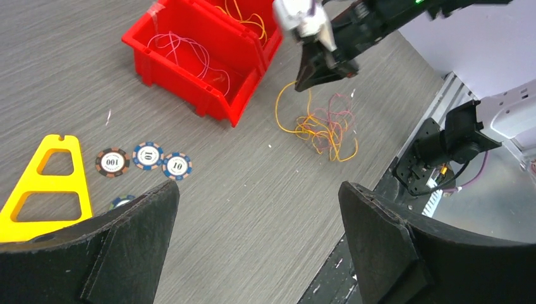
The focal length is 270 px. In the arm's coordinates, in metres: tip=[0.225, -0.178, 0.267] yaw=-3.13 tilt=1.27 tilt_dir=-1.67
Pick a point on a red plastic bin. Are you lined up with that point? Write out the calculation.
Red plastic bin: at (184, 19)
Spot straight below the gripper: (200, 231)
Error right in the image ≈ -0.059 m
Error up in the image ≈ 0.310 m
Image right, in the arm's axes = (cos(yaw), sin(yaw)) = (cos(-3.13), sin(-3.13)) = (-1.000, -0.012)
Image up, in the arm's axes = (-sin(yaw), cos(yaw)) = (0.012, -1.000)
Move = error right × image right + error up × image up = -0.059 × (-1.000, -0.012) + 0.310 × (0.012, -1.000) = (0.063, -0.309) m
Target = tip + move = (0.225, -0.178) + (0.063, -0.309) = (0.288, -0.487) m
Length of the move = √(0.063² + (-0.309)²) = 0.315 m
Lined up (within 0.02 m)? 0.315 ≥ 0.02, so no
